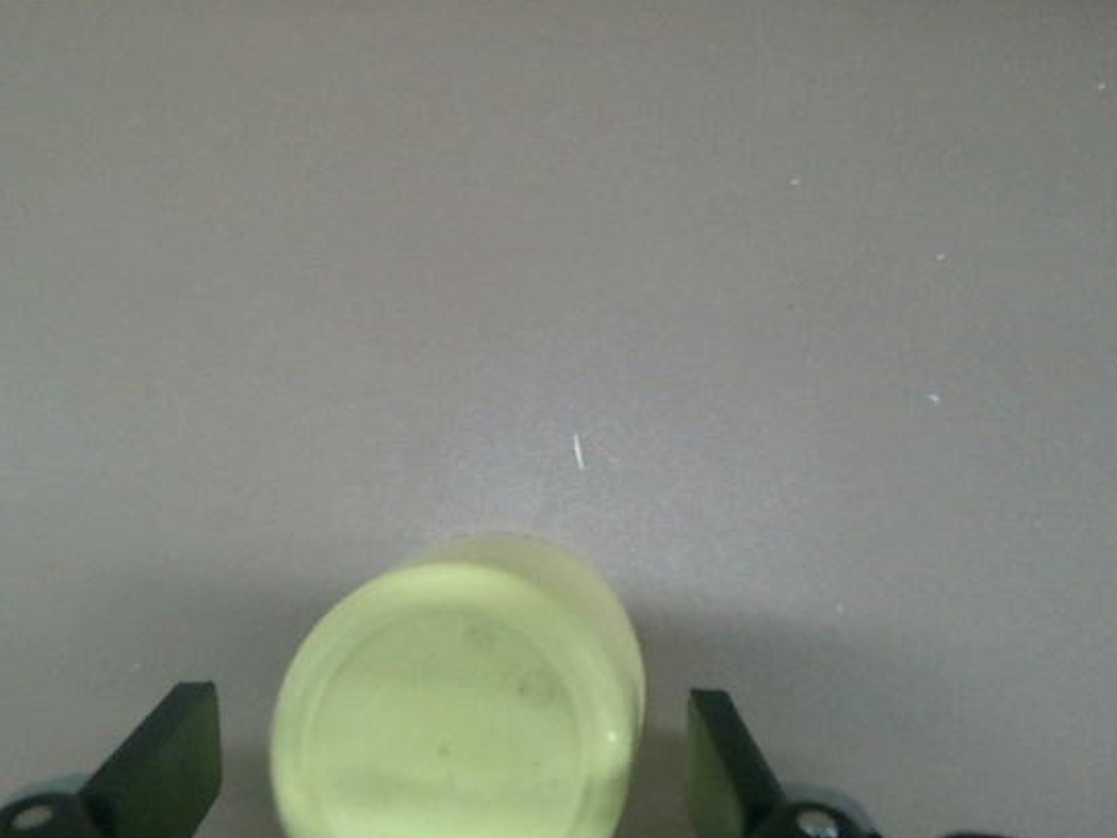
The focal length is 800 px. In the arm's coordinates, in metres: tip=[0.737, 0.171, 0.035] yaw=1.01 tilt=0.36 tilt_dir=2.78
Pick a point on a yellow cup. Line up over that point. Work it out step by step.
Yellow cup: pixel (458, 713)
Going straight down, the gripper lands at: (460, 709)
Gap right in the image ≈ 0.006 m
Gap up in the image ≈ 0.005 m
Image right, in the arm's axes = (cos(yaw), sin(yaw)) = (cos(1.01), sin(1.01)) = (0.532, 0.847)
Image up, in the arm's axes = (-sin(yaw), cos(yaw)) = (-0.847, 0.532)
Move = gap right × image right + gap up × image up = 0.006 × (0.532, 0.847) + 0.005 × (-0.847, 0.532) = (-0.001, 0.008) m
New position = tip + move = (0.737, 0.171) + (-0.001, 0.008) = (0.736, 0.179) m
Length of the move = √((-0.001)² + 0.008²) = 0.008 m
Already lined up (within 0.02 m)? 0.008 < 0.02, so yes
